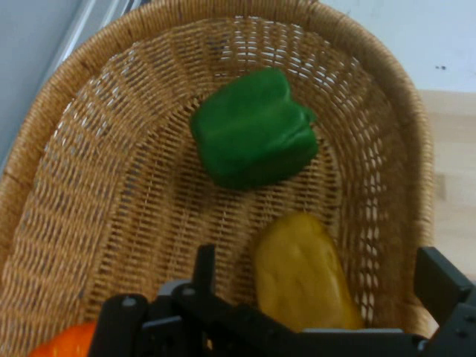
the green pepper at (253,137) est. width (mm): 79
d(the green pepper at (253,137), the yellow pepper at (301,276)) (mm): 94
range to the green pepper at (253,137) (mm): 292
